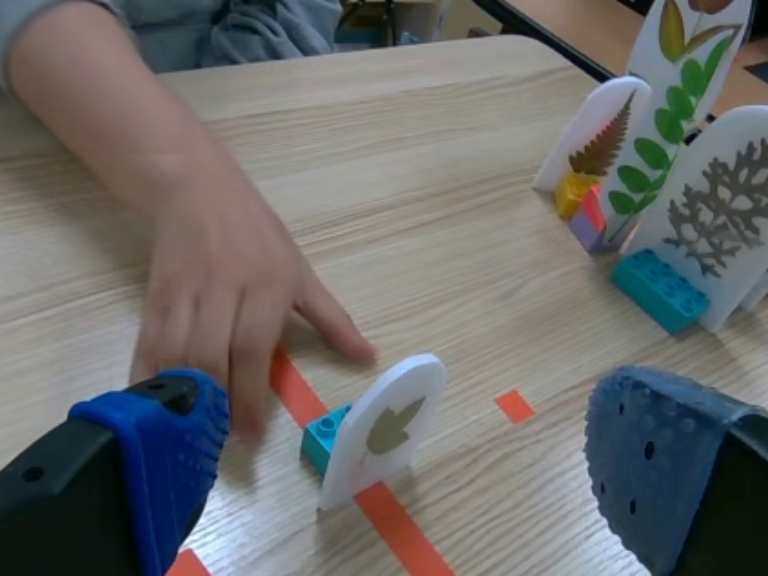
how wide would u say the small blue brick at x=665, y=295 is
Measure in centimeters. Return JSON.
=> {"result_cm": 3.5}
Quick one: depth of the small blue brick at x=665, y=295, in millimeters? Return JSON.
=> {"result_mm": 507}
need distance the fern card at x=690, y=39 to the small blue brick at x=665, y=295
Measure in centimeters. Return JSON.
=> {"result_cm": 17.4}
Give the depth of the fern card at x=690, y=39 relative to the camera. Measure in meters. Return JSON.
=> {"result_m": 0.479}
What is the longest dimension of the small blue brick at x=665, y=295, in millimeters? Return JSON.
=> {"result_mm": 67}
